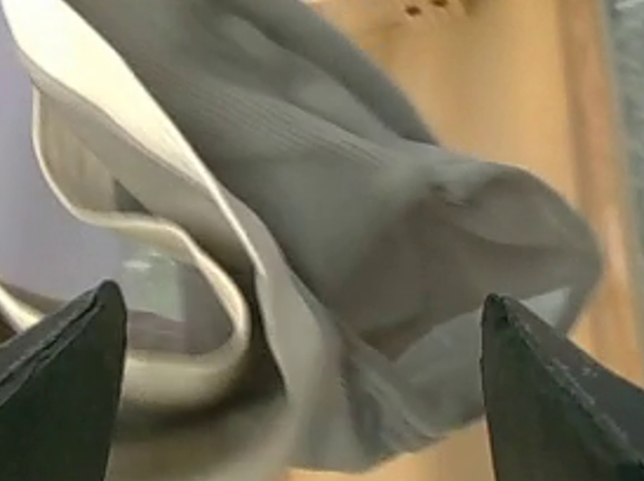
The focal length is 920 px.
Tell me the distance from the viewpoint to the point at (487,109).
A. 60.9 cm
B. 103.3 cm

A

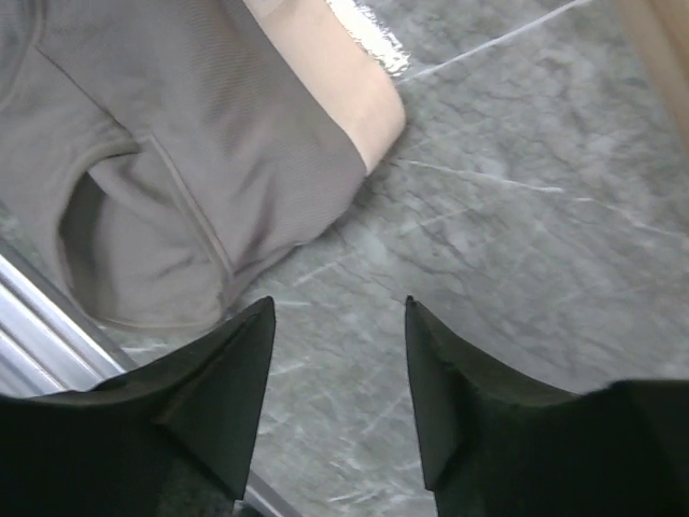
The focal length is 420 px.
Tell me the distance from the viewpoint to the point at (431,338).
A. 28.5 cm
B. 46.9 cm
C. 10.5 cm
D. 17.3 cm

C

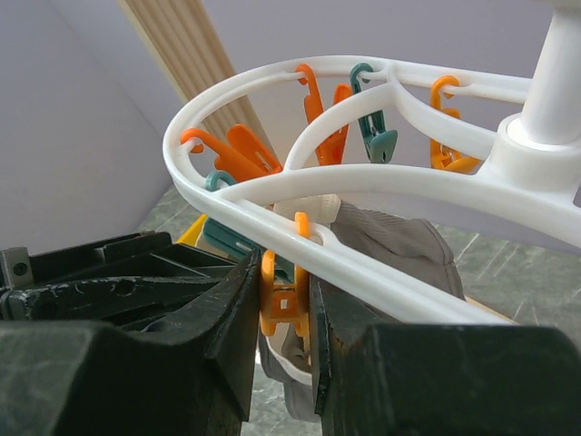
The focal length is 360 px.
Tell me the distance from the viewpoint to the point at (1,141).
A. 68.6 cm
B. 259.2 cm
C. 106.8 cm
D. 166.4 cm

A

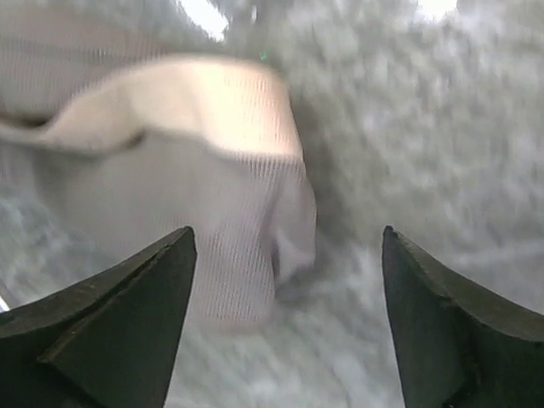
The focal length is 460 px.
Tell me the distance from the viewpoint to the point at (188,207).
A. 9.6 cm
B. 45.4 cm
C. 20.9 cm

C

